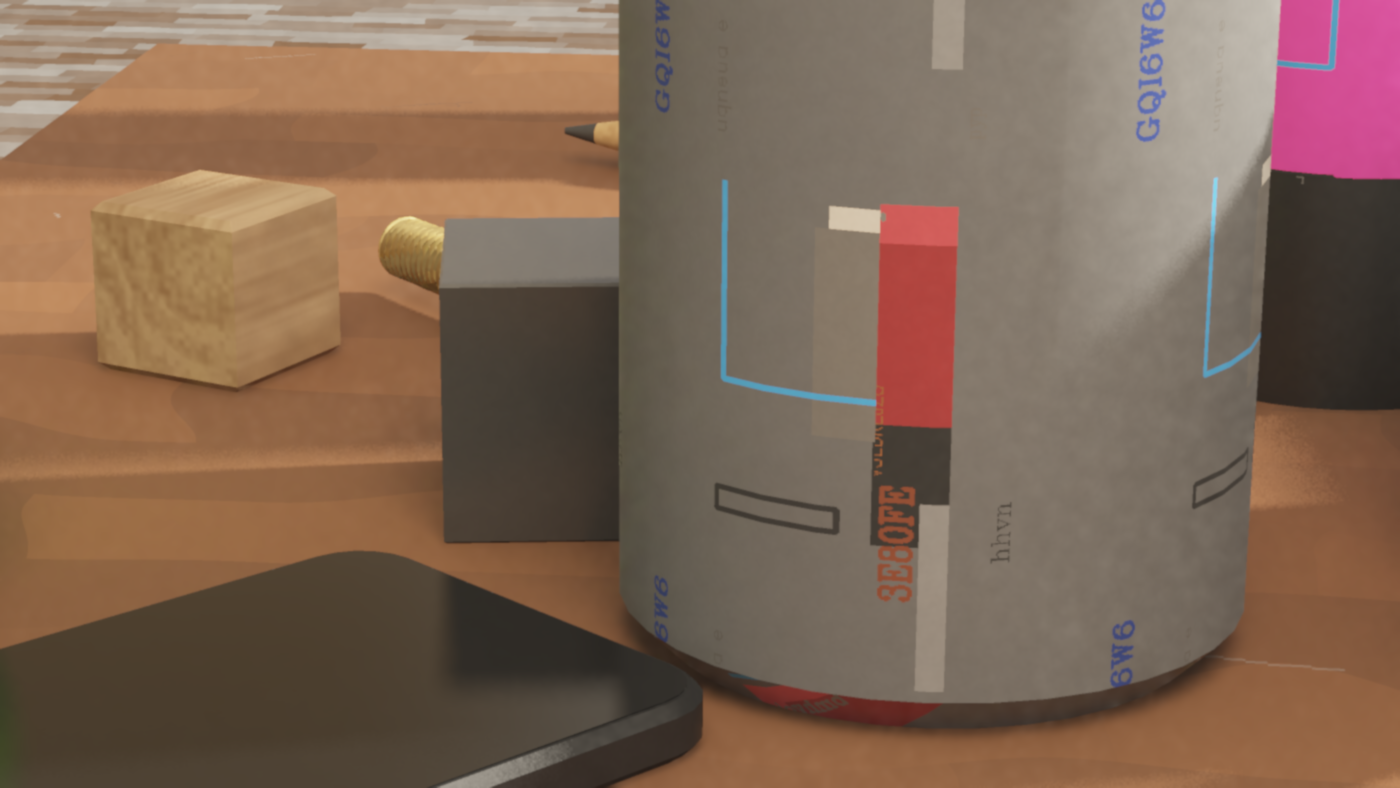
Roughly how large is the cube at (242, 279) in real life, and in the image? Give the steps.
Real span: about 4.2 cm
Edges: (94, 284), (338, 277)
Span in pixels = sqrt((338 - 94)^2 + (284 - 277)^2) = 244 px
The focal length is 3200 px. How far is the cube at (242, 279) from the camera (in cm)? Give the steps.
Depth = focal length * real span / span in pixels = 3200 * 4.2 / 244 = 55.1 cm
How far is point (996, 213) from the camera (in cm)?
38.1
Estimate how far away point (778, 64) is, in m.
0.382
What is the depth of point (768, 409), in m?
0.396
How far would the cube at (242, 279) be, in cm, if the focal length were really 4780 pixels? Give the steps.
Depth = focal length * real span / span in pixels = 4780 * 4.2 / 244 = 82.3 cm
